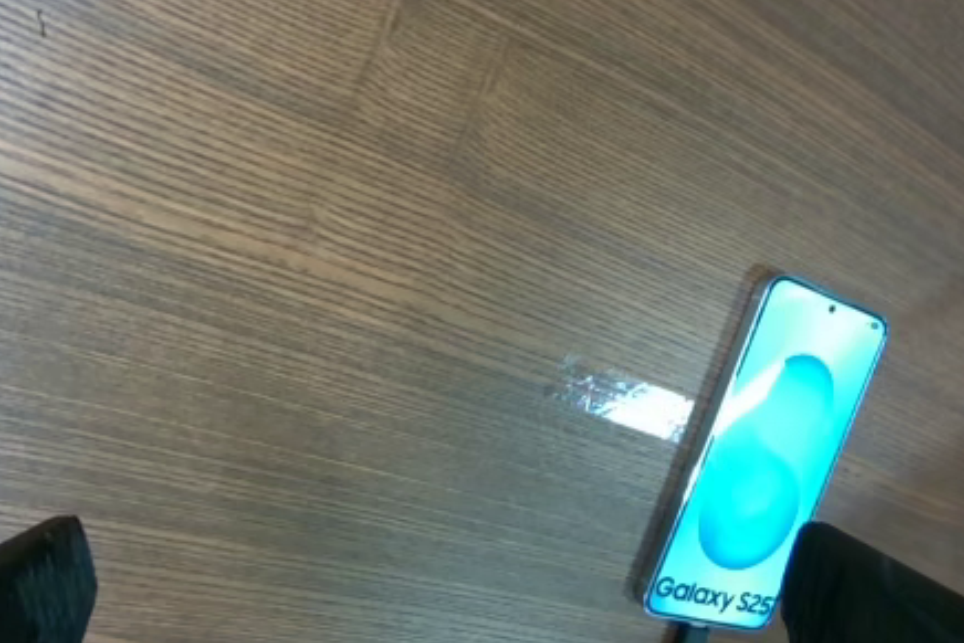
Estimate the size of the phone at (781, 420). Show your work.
Physical span ≈ 14.5 cm
Opposite edges: (702, 624), (830, 295)
Apparent span = √((830 - 702)² + (624 - 295)²) = 353 px
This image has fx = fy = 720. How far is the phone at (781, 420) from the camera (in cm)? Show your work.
Depth = focal length × physical span / apparent span = 720 × 14.5 / 353 = 29.6 cm
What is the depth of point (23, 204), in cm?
19.2
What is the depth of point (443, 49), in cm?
22.4
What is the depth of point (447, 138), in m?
0.229
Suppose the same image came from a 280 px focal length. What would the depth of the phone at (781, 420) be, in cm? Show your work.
Depth = focal length × physical span / apparent span = 280 × 14.5 / 353 = 11.5 cm
